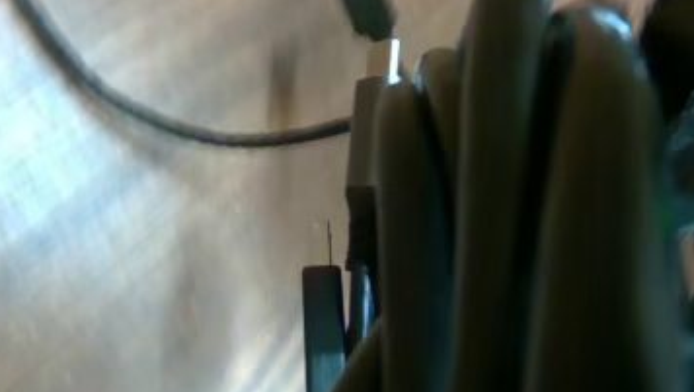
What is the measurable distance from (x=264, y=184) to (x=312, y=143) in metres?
0.030

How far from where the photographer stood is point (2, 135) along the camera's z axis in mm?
226

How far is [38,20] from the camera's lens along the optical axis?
0.237 m

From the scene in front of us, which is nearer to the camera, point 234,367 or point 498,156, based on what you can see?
point 498,156

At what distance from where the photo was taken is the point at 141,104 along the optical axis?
0.251 m

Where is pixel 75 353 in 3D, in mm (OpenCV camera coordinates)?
(-101, 58, 226)

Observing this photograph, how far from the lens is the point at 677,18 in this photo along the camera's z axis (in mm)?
150

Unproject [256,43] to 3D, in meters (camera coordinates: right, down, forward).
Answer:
(-0.039, -0.065, 0.278)

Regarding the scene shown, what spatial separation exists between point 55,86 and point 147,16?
1.84 inches

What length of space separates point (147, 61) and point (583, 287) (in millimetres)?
232

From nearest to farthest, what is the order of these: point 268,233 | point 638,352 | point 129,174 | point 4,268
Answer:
point 638,352 < point 4,268 < point 129,174 < point 268,233

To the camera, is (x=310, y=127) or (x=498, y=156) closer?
(x=498, y=156)

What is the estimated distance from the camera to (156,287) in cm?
24.4

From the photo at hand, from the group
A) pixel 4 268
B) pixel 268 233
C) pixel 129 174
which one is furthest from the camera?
pixel 268 233

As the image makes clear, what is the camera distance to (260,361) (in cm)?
25.9

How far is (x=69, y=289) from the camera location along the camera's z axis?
22.9 cm

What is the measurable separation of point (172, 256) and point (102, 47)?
8.5 cm

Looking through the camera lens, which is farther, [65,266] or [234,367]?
[234,367]

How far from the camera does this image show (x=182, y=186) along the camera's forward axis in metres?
0.254

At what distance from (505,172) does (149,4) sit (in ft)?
0.749

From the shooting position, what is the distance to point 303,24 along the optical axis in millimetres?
290

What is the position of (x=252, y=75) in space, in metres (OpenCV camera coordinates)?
(-0.041, -0.051, 0.275)

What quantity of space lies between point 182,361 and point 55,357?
0.047 m
